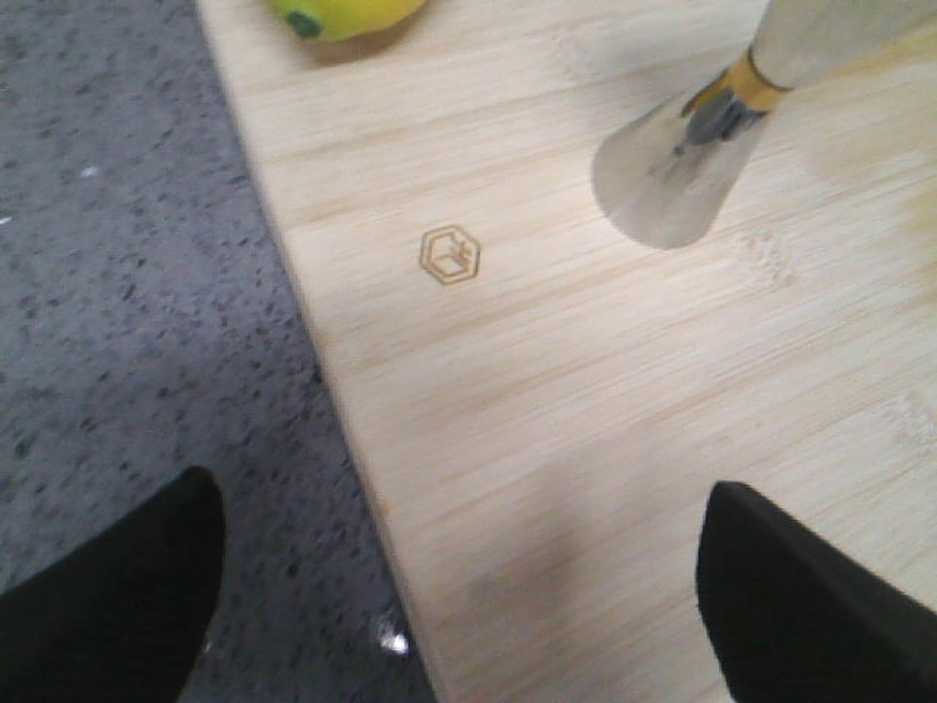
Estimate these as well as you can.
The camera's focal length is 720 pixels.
Relative to the gripper, where exactly is the lemon: left/right, above/below, ahead/behind? I need it in cm.
3.6 to the left, 7.7 up, 9.5 forward
Which way is the cutting board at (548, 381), left or right of the gripper jaws?
right
Estimate how much forward motion is left before the fingertips draw level with the cutting board. I need it in cm. Digits only.
7.3
